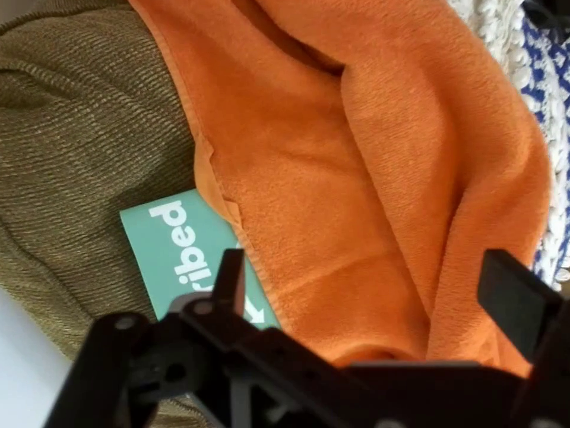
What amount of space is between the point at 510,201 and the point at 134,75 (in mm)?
279

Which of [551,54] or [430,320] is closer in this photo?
[430,320]

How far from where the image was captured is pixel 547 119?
462 mm

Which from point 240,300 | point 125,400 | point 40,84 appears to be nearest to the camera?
point 125,400

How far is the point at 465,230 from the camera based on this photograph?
299 mm

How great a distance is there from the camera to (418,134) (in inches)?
11.70

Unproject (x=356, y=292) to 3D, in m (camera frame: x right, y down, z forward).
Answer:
(0.055, 0.061, 0.337)

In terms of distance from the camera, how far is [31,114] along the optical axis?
0.963 feet

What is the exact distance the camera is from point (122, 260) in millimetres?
346

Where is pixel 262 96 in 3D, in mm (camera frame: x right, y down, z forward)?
(-17, -91, 336)

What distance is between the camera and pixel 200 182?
0.33 m

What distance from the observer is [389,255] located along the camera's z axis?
13.01 inches

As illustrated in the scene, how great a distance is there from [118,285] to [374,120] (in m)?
0.24

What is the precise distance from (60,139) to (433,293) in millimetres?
284

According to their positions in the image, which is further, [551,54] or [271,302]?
[551,54]

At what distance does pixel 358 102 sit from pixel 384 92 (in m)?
0.02

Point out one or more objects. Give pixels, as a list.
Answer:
- white arrow (254, 312)

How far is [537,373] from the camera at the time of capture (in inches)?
3.31
